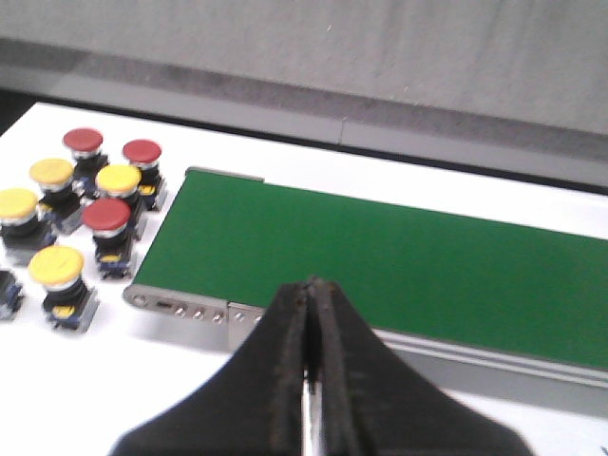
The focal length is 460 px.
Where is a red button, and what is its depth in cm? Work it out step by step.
Location: (106, 214)
Edge pixels: (83, 214), (129, 214)
Size in the image = 129 - 83 = 46 px
True size ≈ 3.7 cm
Depth = focal length · true size / size in the image = 460 · 3.7 / 46 = 37.0 cm
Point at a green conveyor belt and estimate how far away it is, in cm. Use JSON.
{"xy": [505, 287], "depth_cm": 39.6}
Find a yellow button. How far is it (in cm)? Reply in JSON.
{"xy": [55, 265], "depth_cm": 35.5}
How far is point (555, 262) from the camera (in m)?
0.423
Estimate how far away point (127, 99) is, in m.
0.617
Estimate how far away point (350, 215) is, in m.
0.441
